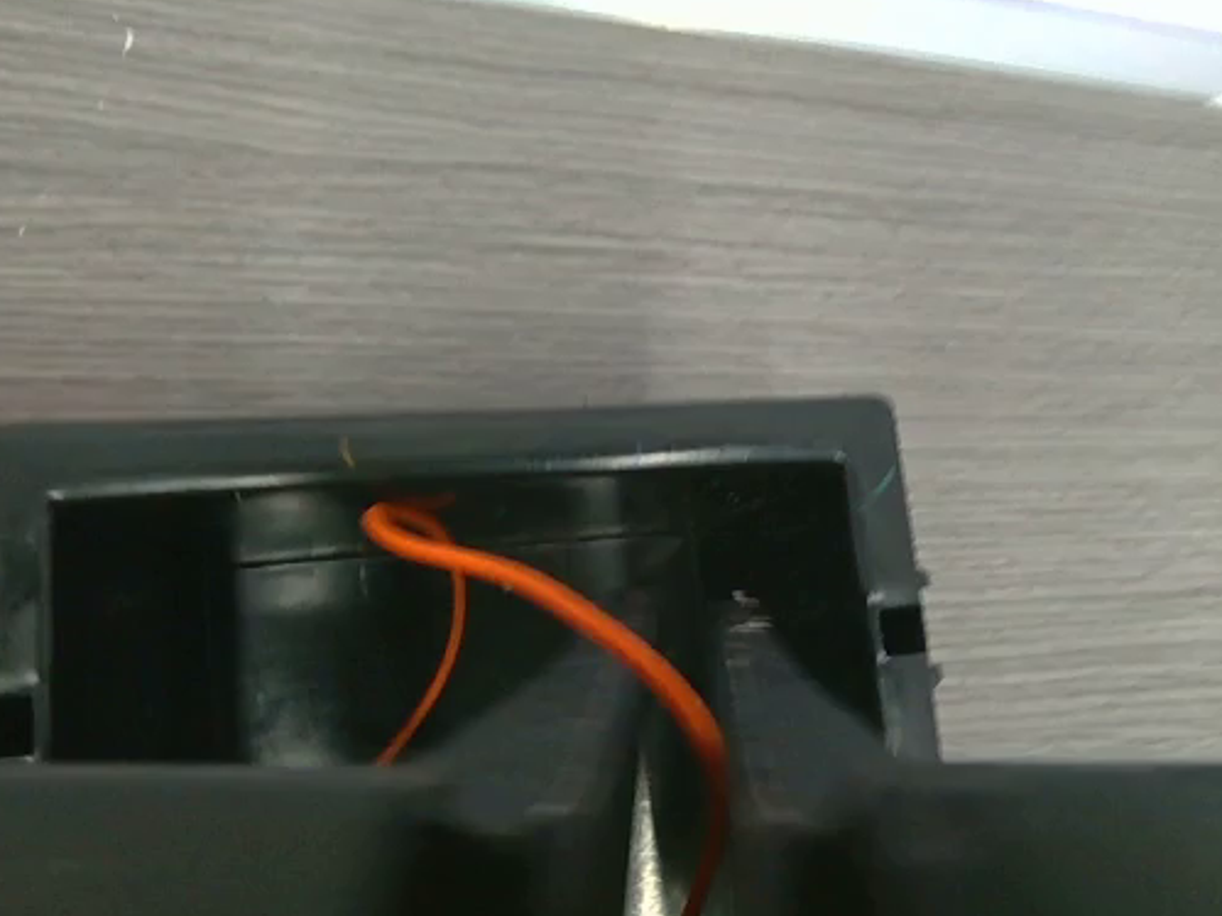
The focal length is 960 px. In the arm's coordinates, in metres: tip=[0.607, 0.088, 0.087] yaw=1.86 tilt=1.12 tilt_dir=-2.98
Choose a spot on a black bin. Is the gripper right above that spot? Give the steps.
Black bin: at (446, 444)
Where the gripper would land: (611, 655)
Gap right in the image: about -0.036 m
Gap up in the image: about 0.020 m
Image right, in the arm's axes = (cos(yaw), sin(yaw)) = (cos(1.86), sin(1.86)) = (-0.285, 0.958)
Image up, in the arm's axes = (-sin(yaw), cos(yaw)) = (-0.958, -0.285)
Move = gap right * image right + gap up * image up = -0.036 * (-0.285, 0.958) + 0.020 * (-0.958, -0.285) = (-0.009, -0.040) m
Target = tip + move = (0.607, 0.088) + (-0.009, -0.040) = (0.598, 0.048) m
Length of the move = sqrt((-0.009)^2 + (-0.040)^2) = 0.041 m
Lined up (within 0.02 m)? 0.041 >= 0.02, so no
